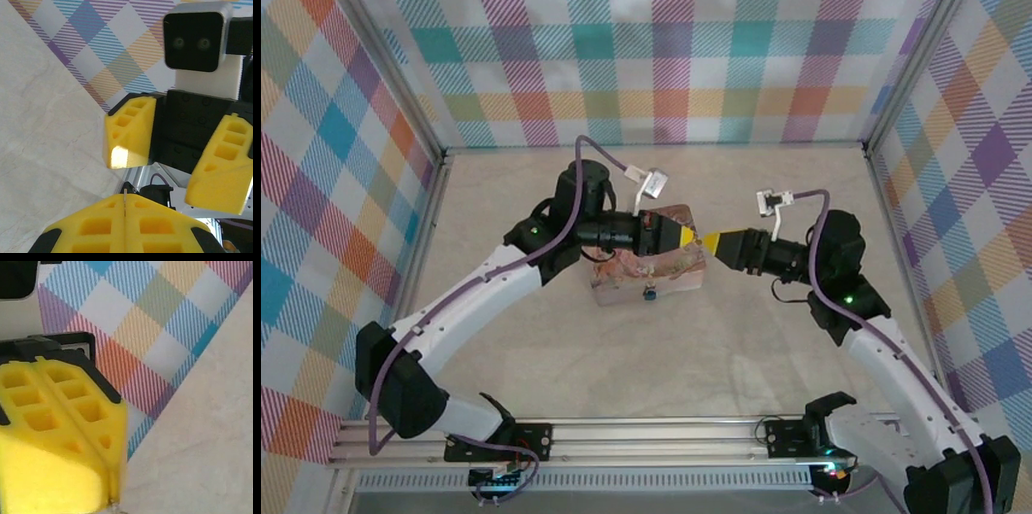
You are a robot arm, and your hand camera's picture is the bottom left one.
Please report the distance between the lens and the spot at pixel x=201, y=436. around 0.641m
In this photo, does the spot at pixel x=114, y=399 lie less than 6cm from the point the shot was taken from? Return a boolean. false
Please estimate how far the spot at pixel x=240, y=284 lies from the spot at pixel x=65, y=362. around 0.837m
